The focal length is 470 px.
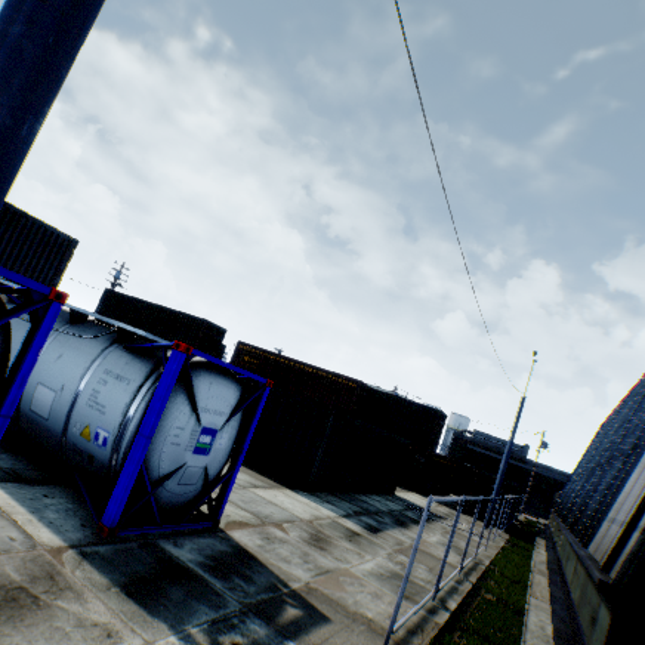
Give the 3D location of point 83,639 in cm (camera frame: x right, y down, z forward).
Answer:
(-229, 302, 436)

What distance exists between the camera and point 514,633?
10.5m

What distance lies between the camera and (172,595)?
5882 millimetres

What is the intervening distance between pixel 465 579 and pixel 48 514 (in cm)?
1119

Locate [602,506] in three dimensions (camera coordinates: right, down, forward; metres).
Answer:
(7.29, 4.86, 13.46)

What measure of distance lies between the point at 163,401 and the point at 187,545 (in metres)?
2.51

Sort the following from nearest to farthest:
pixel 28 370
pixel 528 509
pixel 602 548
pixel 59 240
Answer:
pixel 28 370
pixel 602 548
pixel 59 240
pixel 528 509

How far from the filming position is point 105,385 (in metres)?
7.64

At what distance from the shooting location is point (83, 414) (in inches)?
299

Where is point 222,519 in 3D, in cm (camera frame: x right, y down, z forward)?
(-213, 410, 975)

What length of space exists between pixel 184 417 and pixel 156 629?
3221 mm

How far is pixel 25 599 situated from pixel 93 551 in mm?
1601

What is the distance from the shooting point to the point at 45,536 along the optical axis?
5.94 meters

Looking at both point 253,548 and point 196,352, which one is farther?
point 253,548

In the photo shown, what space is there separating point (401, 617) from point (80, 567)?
562 cm

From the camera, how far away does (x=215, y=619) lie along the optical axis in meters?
5.77

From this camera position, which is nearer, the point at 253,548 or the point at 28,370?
the point at 28,370

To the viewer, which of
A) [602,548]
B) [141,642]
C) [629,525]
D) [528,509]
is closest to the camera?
[141,642]

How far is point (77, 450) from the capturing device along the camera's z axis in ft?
24.9

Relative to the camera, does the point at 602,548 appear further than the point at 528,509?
No

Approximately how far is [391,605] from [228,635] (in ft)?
14.3

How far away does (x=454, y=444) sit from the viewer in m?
73.9

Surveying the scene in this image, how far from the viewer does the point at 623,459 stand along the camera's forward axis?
48.6 feet
